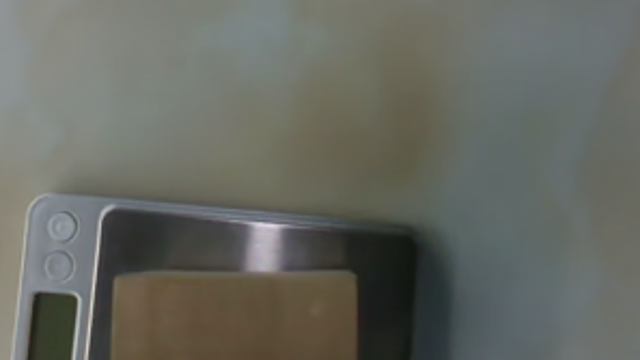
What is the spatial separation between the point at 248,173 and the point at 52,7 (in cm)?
8.6

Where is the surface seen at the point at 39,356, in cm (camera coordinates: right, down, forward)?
(-9.0, 5.7, 31.1)

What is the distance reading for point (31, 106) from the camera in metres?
0.319

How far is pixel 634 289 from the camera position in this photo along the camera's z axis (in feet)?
1.058

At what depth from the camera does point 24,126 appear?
319 millimetres

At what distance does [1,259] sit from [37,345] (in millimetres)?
32

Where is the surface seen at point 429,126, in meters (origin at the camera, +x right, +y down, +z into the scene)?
(0.036, -0.018, 0.321)

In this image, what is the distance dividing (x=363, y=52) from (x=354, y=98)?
15mm

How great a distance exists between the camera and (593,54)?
0.322 metres

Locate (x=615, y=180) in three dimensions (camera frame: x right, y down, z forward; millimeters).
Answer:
(95, 0, 322)

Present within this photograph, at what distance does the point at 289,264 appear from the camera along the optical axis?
1.012 feet

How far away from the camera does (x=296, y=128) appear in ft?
1.052

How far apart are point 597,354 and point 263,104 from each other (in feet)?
0.438

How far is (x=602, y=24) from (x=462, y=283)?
0.096 metres

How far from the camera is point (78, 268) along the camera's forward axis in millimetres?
309

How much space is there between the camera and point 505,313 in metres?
0.322

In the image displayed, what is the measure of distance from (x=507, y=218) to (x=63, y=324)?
14.7 cm

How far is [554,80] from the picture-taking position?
32.2cm
